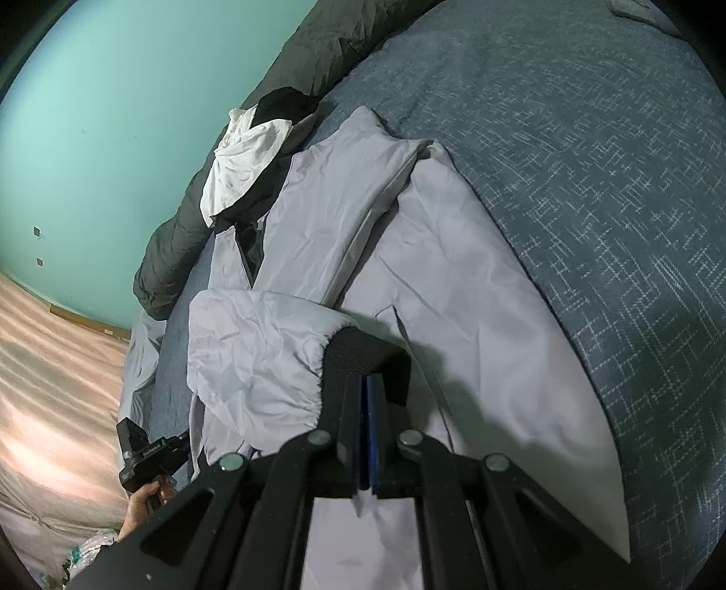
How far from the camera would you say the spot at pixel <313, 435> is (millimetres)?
about 77 millimetres

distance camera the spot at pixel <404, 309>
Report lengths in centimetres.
about 17.9 centimetres

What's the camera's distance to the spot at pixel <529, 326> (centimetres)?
about 10.7 centimetres

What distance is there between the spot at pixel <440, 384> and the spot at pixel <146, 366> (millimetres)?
about 1424 millimetres

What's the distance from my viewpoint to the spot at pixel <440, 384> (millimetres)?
about 140 millimetres

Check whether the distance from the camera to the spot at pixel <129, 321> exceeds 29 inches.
yes

